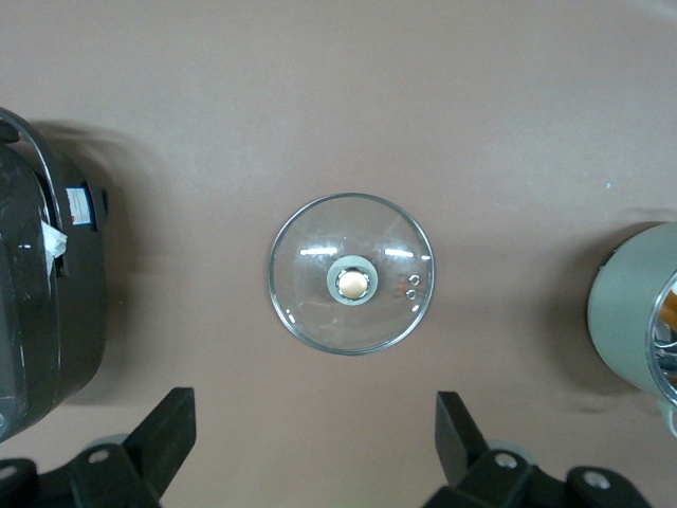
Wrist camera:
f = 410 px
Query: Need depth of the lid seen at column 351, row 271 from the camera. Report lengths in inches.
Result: 21.5
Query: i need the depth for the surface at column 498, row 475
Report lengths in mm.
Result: 99
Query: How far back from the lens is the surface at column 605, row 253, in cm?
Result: 59.8
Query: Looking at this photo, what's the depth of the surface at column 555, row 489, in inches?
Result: 4.0
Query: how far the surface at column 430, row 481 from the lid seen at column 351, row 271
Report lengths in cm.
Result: 37.8
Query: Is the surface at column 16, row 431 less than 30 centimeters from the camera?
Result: no
